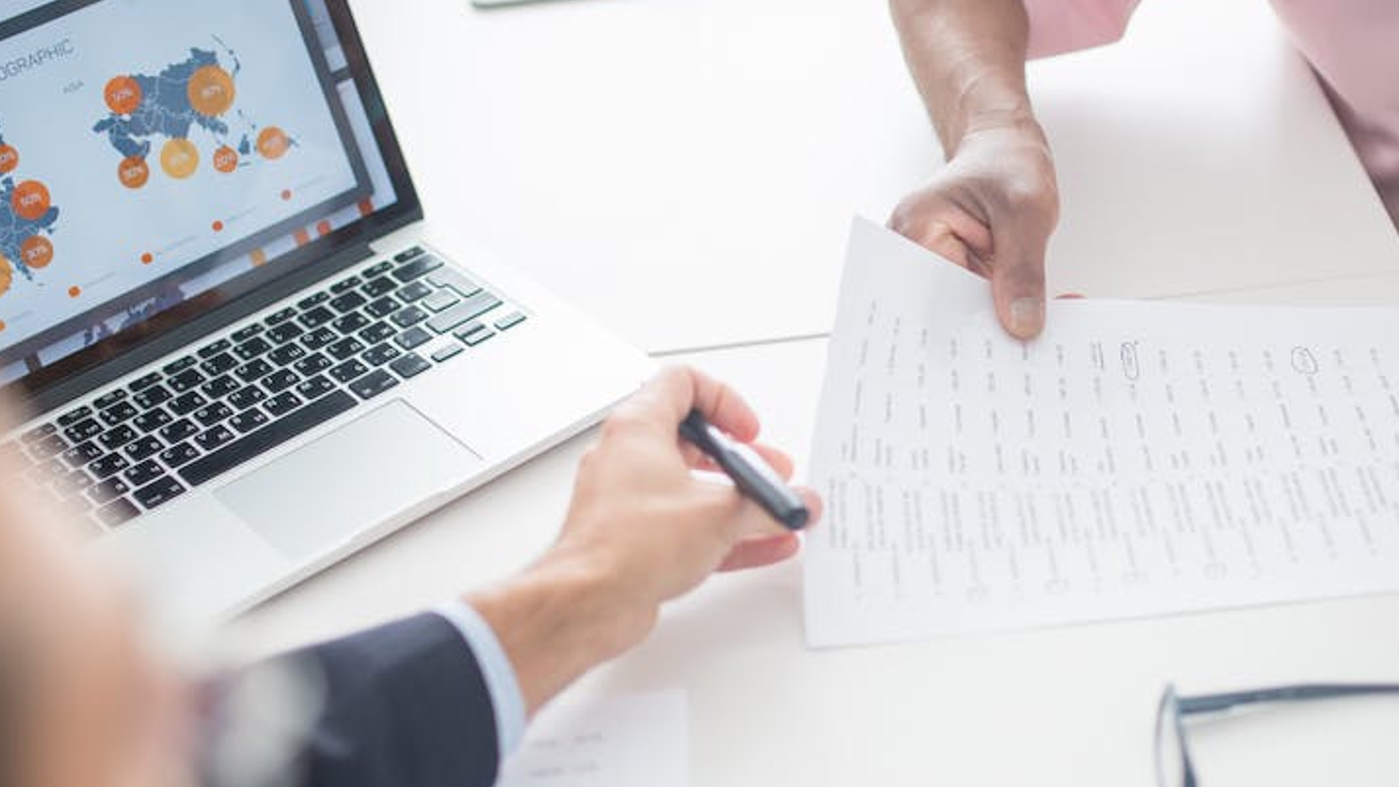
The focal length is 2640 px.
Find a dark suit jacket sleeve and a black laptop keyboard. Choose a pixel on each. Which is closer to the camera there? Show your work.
Dark suit jacket sleeve: at (371, 772), depth ≈ 92.7 cm
Black laptop keyboard: at (261, 388), depth ≈ 112.7 cm
Compare the depths: 92.7 < 112.7
Answer: dark suit jacket sleeve
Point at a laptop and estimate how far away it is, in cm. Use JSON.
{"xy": [171, 237], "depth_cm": 113.3}
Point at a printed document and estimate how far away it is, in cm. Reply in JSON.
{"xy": [1119, 459], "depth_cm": 106.3}
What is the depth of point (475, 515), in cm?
108.4
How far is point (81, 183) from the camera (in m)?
1.11
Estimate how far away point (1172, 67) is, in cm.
131.8
